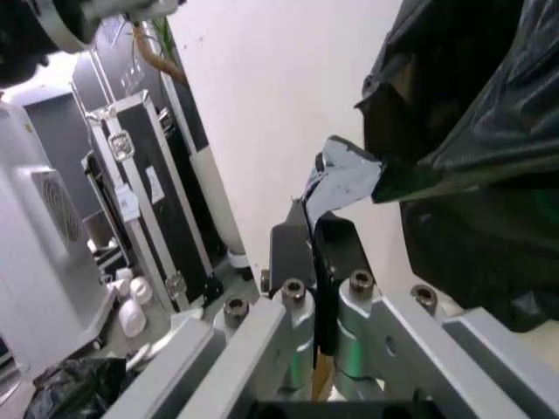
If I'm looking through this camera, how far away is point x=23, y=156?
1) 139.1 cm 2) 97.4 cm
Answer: 1
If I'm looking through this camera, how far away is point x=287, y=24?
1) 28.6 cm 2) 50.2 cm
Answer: 2
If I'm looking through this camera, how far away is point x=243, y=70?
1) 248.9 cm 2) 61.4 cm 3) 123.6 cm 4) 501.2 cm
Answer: 2
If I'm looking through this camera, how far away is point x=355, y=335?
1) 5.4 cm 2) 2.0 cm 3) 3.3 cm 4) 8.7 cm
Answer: 4
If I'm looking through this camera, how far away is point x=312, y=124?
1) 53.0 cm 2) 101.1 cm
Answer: 1
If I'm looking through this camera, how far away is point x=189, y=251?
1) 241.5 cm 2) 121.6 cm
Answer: 2
